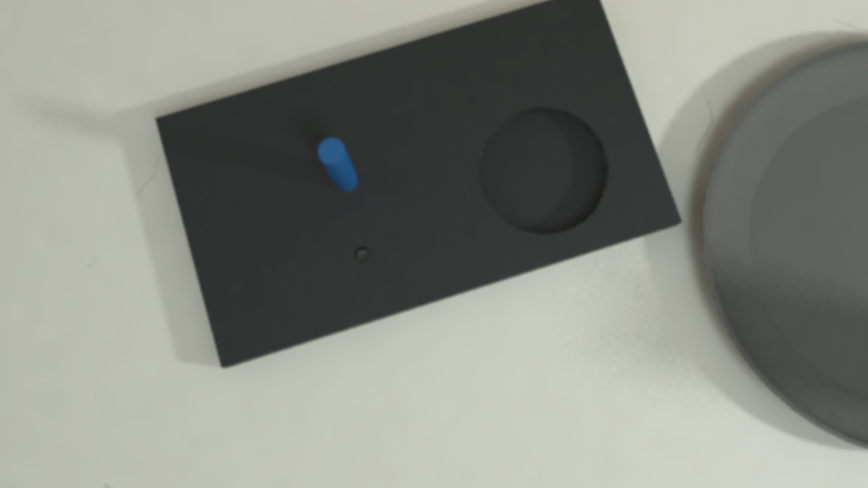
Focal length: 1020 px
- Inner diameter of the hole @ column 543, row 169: 4.4cm
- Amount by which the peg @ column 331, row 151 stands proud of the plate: 4.2cm
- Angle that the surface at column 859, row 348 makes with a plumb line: 90 deg
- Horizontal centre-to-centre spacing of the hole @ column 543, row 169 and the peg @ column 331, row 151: 6.6cm
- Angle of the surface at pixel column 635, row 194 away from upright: 90 deg
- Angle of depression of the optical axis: 82 deg
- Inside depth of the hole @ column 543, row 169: 0.7cm
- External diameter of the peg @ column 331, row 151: 0.8cm
